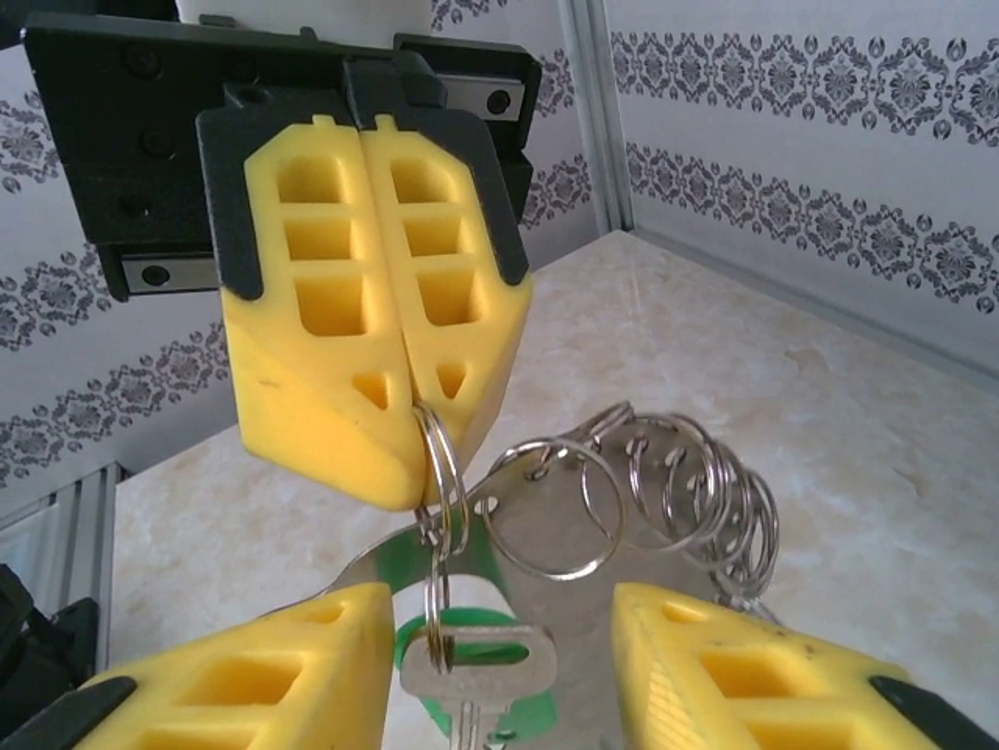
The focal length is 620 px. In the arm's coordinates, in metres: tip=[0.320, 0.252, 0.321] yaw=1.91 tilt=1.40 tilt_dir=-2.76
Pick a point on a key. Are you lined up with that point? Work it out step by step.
Key: pixel (473, 671)
Going straight down, the gripper lands at: (529, 672)
Offset right in the image ≈ -0.009 m
Offset up in the image ≈ 0.001 m
Image right, in the arm's axes = (cos(yaw), sin(yaw)) = (cos(1.91), sin(1.91)) = (-0.333, 0.943)
Image up, in the arm's axes = (-sin(yaw), cos(yaw)) = (-0.943, -0.333)
Move = offset right * image right + offset up * image up = -0.009 * (-0.333, 0.943) + 0.001 * (-0.943, -0.333) = (0.002, -0.009) m
Target = tip + move = (0.320, 0.252) + (0.002, -0.009) = (0.322, 0.243) m
Distance to move = sqrt(0.002^2 + (-0.009)^2) = 0.009 m
Lined up (within 0.02 m)? 0.009 < 0.02, so yes
